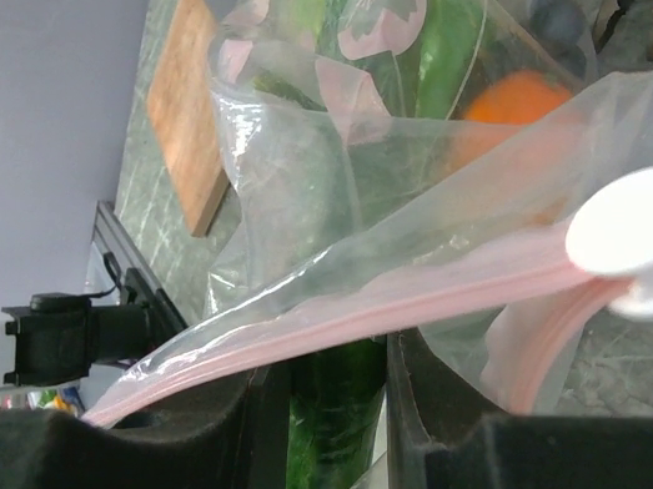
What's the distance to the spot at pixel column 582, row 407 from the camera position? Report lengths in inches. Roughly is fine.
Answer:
9 inches.
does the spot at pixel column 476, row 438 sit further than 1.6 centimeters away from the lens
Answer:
Yes.
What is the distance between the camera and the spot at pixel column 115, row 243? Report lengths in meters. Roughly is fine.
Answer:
0.77 meters.
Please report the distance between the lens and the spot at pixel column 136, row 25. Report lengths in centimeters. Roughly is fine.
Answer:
77 centimeters.
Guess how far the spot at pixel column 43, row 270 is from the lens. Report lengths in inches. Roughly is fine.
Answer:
33 inches.
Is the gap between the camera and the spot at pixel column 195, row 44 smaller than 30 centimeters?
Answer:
No.
